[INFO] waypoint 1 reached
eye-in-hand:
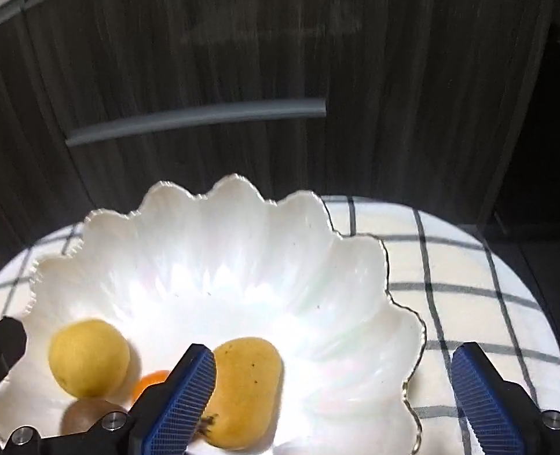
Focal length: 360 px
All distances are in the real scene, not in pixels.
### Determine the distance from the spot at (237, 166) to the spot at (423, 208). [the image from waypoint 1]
About 44.4 cm apart.

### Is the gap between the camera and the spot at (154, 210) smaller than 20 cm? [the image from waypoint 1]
No

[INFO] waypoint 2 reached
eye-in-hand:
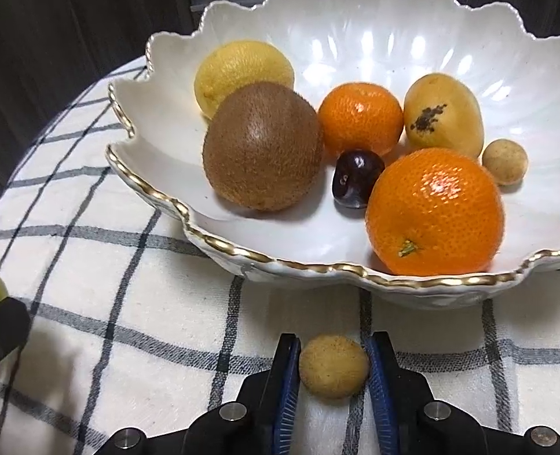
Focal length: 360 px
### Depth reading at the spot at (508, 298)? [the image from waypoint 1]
25.1 cm, roughly.

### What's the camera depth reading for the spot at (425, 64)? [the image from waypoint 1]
The depth is 56.5 cm.

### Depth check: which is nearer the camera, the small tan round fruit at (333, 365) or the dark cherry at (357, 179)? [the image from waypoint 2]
The small tan round fruit sits closer.

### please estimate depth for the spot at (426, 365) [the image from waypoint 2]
Roughly 12.7 cm from the viewpoint.

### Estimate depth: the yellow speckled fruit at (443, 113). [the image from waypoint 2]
It's about 14.7 cm away.

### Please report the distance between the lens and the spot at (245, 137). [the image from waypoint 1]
Approximately 70.4 cm.

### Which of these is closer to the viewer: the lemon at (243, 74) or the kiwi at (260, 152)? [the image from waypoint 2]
The kiwi, it seems.

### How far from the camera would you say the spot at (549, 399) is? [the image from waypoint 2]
The camera is 10.5 cm from the spot at (549, 399).

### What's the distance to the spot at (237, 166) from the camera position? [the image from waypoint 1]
Its depth is about 75.3 cm.

